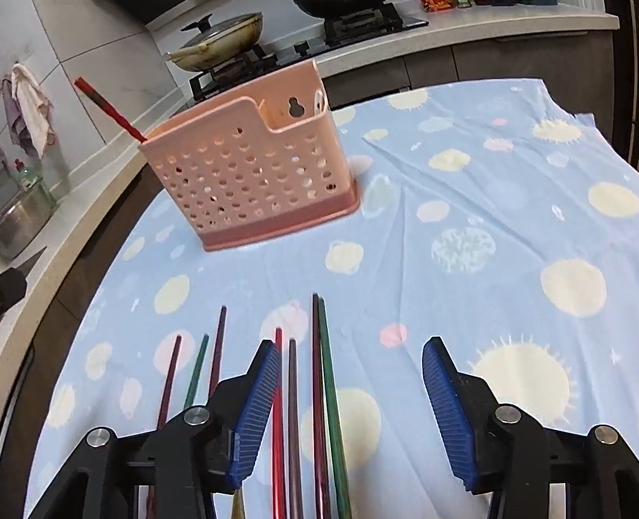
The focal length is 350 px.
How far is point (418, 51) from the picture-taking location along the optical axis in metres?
0.665

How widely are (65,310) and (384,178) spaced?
572 mm

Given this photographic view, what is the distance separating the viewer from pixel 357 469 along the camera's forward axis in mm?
169

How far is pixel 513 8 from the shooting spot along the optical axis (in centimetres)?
70.0

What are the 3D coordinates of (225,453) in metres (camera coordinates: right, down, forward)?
(-0.023, 0.045, 0.070)

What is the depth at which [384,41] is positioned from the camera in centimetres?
66.4

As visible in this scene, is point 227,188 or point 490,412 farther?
point 227,188

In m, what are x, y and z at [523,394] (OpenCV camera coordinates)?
(0.113, 0.076, 0.161)

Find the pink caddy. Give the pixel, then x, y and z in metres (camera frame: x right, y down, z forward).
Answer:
[259, 166], at (-0.055, -0.083, 0.304)

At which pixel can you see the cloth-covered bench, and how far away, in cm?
(574, 222), 22.5 cm

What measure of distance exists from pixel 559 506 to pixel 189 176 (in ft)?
1.240

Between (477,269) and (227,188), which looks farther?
(227,188)

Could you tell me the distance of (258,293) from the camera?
0.993 feet

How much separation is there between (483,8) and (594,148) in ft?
2.848

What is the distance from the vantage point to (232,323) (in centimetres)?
28.8

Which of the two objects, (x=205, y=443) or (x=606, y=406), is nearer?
(x=205, y=443)

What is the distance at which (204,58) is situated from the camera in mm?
852

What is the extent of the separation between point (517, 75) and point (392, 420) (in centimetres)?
86.7

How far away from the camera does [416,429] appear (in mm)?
173
